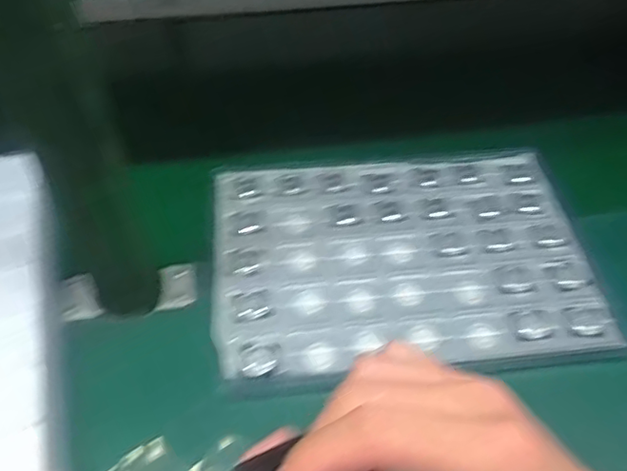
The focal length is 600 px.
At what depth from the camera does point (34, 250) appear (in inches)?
18.19

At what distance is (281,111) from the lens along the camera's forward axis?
1.370 metres

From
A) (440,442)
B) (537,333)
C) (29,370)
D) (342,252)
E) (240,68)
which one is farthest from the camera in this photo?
(240,68)

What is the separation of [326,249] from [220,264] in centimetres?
9.1

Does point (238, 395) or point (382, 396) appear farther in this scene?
point (238, 395)

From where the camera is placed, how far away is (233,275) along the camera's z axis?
0.488 metres

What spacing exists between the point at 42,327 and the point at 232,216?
181mm

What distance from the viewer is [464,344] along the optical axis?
45.4 centimetres

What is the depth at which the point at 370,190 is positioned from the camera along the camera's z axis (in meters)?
0.549

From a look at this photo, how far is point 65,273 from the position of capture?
0.464 meters

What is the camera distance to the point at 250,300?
1.555 ft

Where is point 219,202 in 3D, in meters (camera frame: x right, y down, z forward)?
(-0.085, -0.030, 0.538)

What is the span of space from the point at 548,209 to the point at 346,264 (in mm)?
194

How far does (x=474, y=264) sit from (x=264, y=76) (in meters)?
0.943

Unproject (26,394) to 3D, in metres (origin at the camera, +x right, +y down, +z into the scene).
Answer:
(-0.192, 0.106, 0.398)

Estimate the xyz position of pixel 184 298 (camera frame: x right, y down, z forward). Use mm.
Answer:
(-104, 50, 477)

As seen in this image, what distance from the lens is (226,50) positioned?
4.272 feet

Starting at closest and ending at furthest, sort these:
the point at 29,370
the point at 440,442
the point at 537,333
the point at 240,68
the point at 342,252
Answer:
the point at 440,442 < the point at 29,370 < the point at 537,333 < the point at 342,252 < the point at 240,68

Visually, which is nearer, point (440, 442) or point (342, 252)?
point (440, 442)

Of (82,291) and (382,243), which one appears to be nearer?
(82,291)

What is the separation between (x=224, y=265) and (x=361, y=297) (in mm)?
116

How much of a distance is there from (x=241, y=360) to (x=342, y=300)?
0.093 m

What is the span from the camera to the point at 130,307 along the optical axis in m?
0.468
